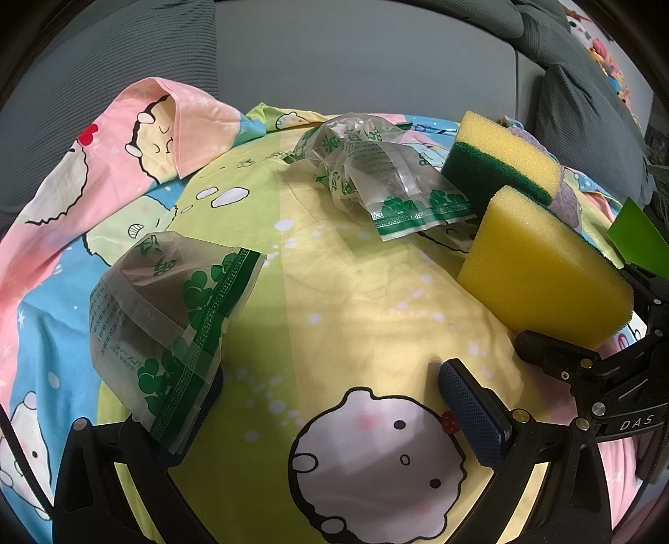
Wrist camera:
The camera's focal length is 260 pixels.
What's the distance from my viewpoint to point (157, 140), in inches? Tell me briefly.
The distance from the camera to point (157, 140) is 8.9 inches.
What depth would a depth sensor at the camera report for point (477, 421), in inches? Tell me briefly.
Along the camera's viewing axis, point (477, 421) is 2.8 inches out.
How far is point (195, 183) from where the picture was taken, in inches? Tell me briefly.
Point (195, 183) is at a depth of 10.1 inches.
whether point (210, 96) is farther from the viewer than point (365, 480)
yes
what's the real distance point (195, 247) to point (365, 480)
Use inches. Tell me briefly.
Taking depth into account, point (195, 247) and point (365, 480) are 4.3 inches apart.
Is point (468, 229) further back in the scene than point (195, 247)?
yes
